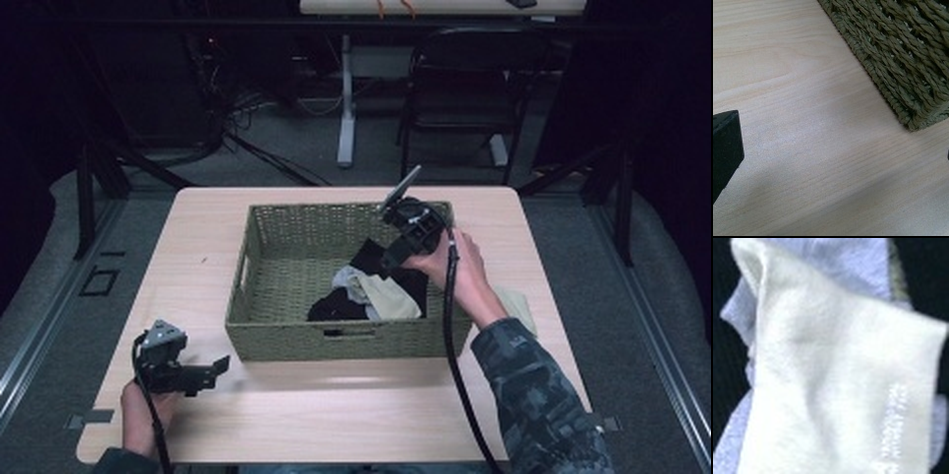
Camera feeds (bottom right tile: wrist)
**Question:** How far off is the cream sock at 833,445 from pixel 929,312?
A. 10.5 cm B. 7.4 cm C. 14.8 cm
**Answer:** B.

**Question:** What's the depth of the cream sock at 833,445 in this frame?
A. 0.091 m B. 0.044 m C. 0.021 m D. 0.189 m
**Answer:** D.

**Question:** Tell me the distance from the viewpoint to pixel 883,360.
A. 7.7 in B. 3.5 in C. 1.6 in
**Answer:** A.

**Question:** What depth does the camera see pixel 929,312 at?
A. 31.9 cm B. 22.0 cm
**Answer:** B.

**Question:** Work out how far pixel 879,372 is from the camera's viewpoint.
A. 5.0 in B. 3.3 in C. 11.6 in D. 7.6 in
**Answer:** D.

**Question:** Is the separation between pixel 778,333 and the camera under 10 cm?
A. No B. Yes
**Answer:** A.

